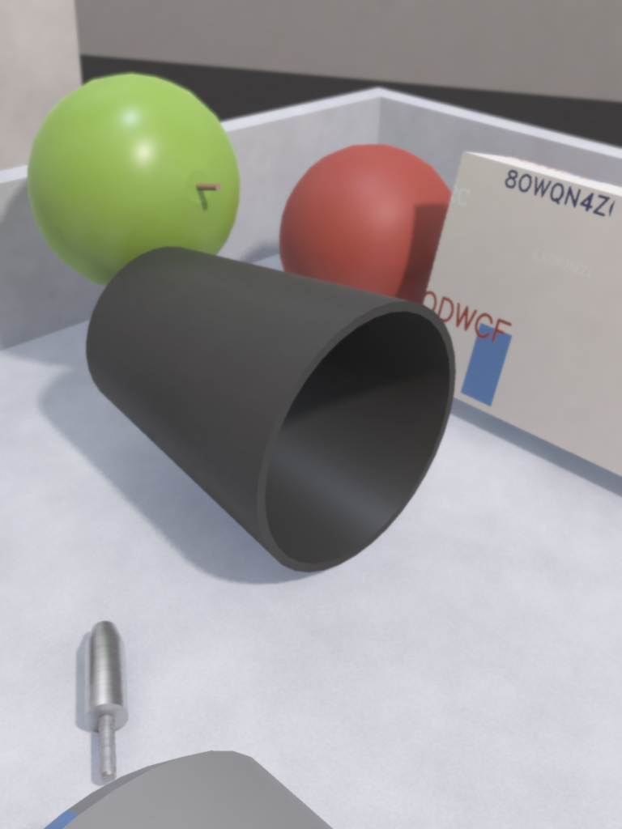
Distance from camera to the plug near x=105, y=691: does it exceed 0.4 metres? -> No.
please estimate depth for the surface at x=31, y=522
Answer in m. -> Approximately 0.315 metres.
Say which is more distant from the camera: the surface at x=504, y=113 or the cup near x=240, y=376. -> The surface at x=504, y=113.
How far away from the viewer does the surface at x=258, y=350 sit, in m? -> Approximately 0.261 metres.
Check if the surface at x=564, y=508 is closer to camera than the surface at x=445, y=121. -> Yes.
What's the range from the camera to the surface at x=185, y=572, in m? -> Approximately 0.296 metres.
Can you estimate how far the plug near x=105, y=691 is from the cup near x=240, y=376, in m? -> Approximately 0.089 metres.
